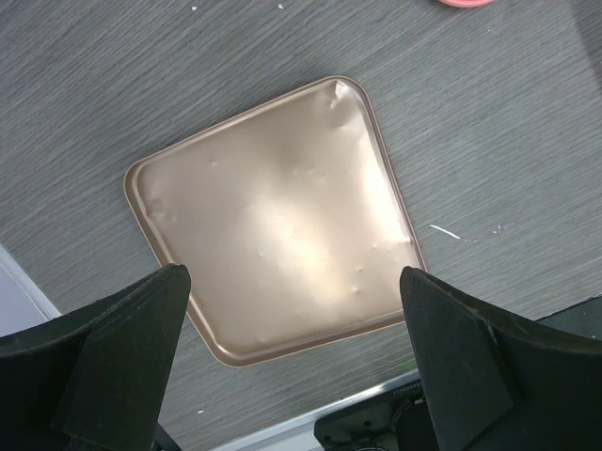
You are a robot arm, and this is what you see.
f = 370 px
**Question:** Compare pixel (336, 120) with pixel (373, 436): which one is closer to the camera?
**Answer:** Pixel (336, 120), by the look of it.

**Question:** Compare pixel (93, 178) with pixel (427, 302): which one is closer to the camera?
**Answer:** Pixel (427, 302), by the look of it.

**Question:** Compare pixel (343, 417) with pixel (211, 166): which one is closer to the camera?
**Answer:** Pixel (211, 166), by the look of it.

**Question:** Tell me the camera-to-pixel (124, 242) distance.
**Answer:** Looks like 294 mm.

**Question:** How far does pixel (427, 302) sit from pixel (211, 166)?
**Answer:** Estimated: 193 mm.

